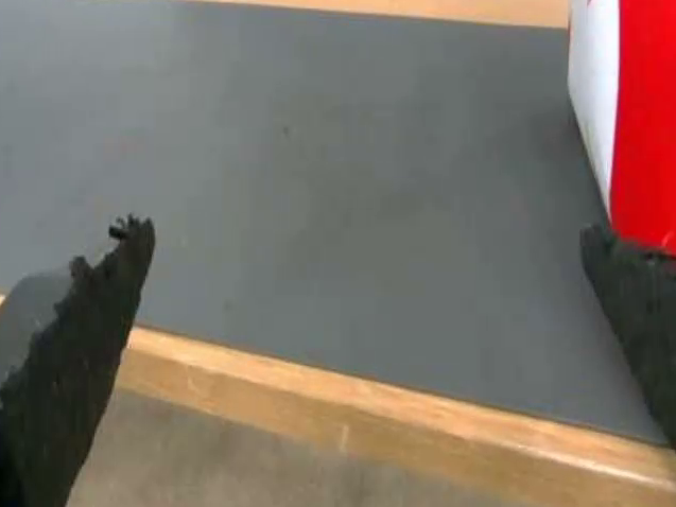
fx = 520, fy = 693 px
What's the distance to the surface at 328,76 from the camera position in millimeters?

438 mm

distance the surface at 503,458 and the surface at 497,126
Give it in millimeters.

221 mm

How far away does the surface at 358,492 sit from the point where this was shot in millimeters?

1045 mm

